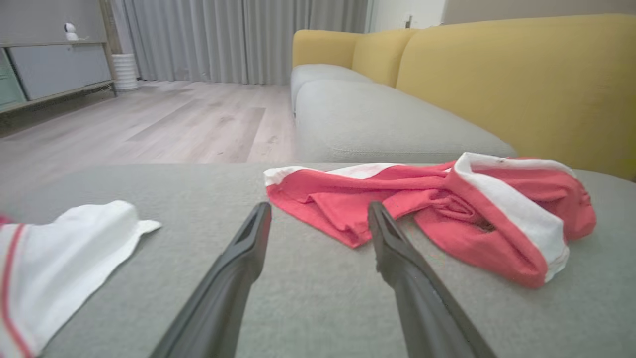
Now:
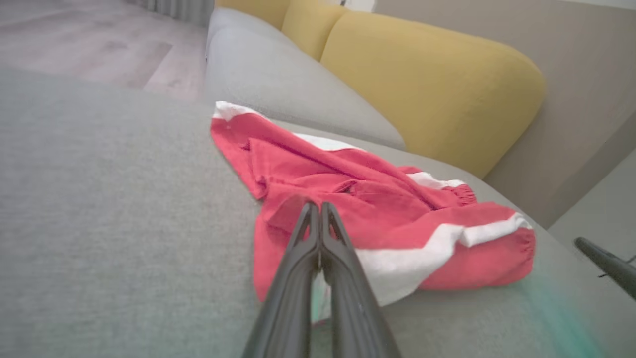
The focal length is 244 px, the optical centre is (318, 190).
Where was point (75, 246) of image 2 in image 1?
[258, 312]
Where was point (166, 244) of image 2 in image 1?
[321, 306]
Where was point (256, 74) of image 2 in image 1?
[343, 120]
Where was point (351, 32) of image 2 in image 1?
[424, 51]
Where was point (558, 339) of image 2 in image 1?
out of view
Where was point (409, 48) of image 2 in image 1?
[497, 50]
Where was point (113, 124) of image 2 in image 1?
[256, 200]
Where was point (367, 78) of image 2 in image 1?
[453, 91]
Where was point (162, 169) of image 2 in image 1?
[300, 235]
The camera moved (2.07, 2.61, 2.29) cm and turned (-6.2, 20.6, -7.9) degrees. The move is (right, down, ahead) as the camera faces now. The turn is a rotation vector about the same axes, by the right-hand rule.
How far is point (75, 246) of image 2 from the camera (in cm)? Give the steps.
In image 1: (258, 312)
Lens distortion: too large to triangulate
Estimated depth ~ 12.0 cm
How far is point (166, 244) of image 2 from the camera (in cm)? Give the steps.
In image 1: (321, 306)
Lens distortion: small
Corrected for the turn = (321, 306) rotated by (6.2, -20.6, 7.9) degrees = (217, 275)
Parallax in x = 217 - 166 = 51 px
Pixels from centre = 217 - 318 = -101 px
Depth = (focal length * move right - pixels from centre * move ahead) / parallax = (244 * 2.07 - (-101) * 2.29) / 51 = (505.08 - (-231.29)) / 51 = 736.37 / 51 = 14.4 cm
